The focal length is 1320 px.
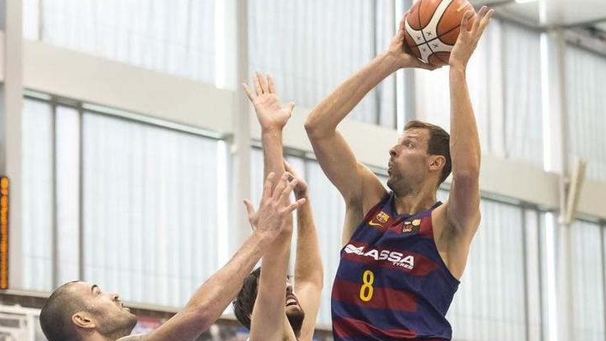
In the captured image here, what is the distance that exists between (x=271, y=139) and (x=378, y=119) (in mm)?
12737

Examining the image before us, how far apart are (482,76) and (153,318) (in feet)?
27.2

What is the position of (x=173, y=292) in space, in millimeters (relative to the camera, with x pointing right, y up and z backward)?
(-1520, -1432, -15543)

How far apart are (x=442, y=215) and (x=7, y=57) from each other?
8.72 meters

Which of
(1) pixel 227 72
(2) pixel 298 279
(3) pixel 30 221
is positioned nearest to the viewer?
(2) pixel 298 279

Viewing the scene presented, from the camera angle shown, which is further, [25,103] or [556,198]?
[556,198]

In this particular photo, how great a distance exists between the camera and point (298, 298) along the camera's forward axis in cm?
701

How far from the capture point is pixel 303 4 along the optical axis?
17.7m

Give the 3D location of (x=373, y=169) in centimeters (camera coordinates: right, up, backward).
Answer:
(97, 1, -1811)

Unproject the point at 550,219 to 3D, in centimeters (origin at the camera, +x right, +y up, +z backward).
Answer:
(398, -79, -2132)

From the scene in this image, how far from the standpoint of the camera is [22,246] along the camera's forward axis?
13.7 metres

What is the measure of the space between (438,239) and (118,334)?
1.59 metres

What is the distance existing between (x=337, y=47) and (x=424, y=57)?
11.8m

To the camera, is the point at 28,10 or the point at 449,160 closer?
the point at 449,160

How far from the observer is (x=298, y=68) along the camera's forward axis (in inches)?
687

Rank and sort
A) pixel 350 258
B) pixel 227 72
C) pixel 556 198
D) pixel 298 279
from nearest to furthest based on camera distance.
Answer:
1. pixel 350 258
2. pixel 298 279
3. pixel 227 72
4. pixel 556 198

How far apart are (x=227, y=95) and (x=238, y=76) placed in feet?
0.97

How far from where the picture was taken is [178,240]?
51.5 ft

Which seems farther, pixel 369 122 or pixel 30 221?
pixel 369 122

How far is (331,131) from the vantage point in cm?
617

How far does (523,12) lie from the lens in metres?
21.0

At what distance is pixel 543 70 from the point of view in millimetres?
21878

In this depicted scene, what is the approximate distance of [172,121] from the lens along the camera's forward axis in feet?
51.2
